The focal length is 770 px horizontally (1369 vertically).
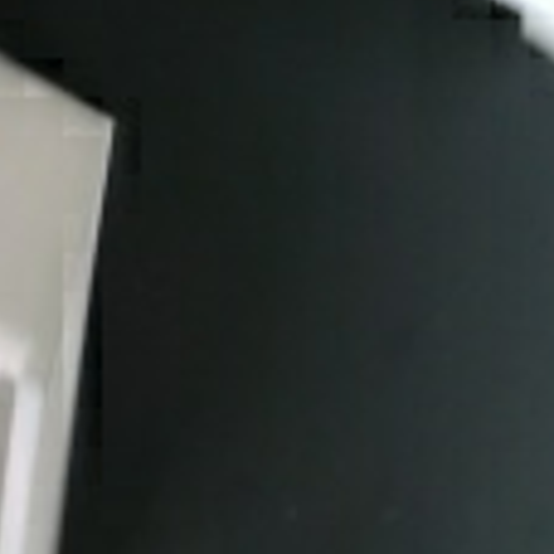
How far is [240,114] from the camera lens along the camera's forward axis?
0.20m

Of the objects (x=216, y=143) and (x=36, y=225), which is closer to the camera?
(x=36, y=225)

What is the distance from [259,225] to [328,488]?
1.95 inches

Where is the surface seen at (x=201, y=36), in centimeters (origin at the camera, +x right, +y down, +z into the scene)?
(-1.9, -3.5, 19.8)

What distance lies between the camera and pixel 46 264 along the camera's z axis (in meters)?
0.13

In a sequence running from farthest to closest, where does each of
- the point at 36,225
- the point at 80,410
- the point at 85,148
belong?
the point at 80,410
the point at 85,148
the point at 36,225

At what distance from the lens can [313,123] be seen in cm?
20.6

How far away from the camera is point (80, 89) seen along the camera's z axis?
197 mm

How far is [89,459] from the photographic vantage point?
0.22 meters

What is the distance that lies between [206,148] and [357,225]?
4.3cm

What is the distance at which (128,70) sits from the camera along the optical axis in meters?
0.20

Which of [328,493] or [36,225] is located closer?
[36,225]

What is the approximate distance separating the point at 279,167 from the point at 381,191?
0.091ft

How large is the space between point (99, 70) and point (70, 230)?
57mm

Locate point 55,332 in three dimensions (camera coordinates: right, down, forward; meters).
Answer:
(-0.035, 0.005, 0.119)

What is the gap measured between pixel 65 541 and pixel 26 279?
10.6cm

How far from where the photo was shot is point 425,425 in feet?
0.74

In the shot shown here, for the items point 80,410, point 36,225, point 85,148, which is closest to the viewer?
point 36,225

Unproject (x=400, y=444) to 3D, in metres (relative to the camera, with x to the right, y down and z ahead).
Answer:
(0.035, 0.027, 0.225)

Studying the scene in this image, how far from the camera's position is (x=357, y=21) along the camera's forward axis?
20.2 cm

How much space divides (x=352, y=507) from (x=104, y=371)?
0.08m

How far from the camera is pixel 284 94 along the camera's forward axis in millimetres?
203

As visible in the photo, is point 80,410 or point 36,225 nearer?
point 36,225
